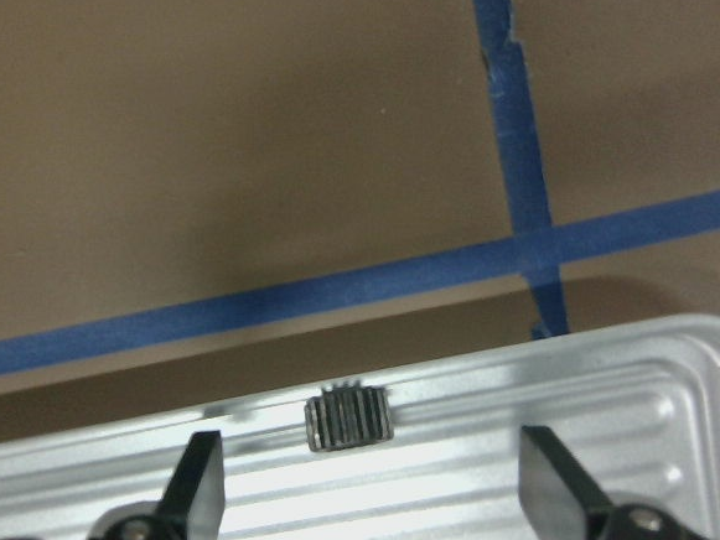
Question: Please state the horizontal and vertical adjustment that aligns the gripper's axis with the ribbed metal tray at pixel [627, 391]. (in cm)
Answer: 6.8 centimeters right; 1.9 centimeters up.

